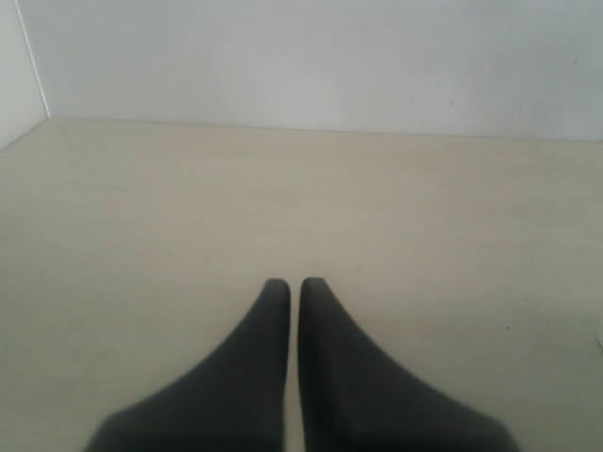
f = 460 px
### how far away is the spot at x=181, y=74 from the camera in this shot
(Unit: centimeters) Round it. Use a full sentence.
The camera sees the spot at x=181, y=74 at a depth of 66 cm.

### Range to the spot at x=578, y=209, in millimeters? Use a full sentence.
Looking through the camera, the spot at x=578, y=209 is about 509 mm away.

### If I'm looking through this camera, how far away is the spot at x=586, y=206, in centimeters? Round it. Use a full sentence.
The estimated depth of the spot at x=586, y=206 from the camera is 51 cm.

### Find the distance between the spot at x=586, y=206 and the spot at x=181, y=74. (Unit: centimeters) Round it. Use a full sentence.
From the spot at x=586, y=206 to the spot at x=181, y=74 it is 54 cm.

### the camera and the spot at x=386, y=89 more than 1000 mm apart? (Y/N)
N

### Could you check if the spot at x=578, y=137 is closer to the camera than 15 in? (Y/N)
N

